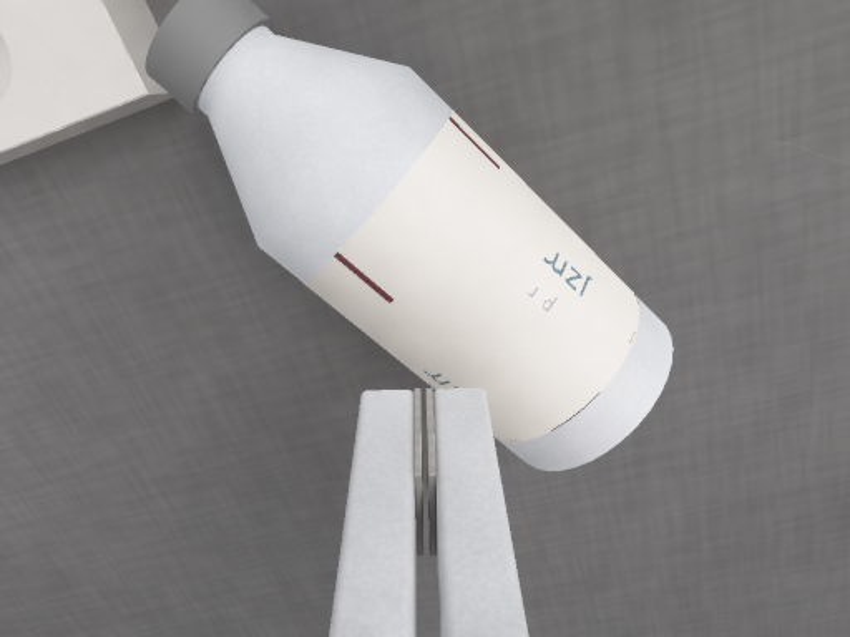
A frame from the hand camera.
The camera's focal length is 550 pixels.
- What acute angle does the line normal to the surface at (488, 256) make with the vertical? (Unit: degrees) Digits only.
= 27
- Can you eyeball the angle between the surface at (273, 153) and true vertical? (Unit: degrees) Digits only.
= 59
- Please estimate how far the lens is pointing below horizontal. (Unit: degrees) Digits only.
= 66
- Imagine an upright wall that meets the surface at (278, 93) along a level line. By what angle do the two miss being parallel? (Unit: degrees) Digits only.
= 54
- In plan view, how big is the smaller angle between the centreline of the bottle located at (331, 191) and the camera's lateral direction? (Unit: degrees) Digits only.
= 43
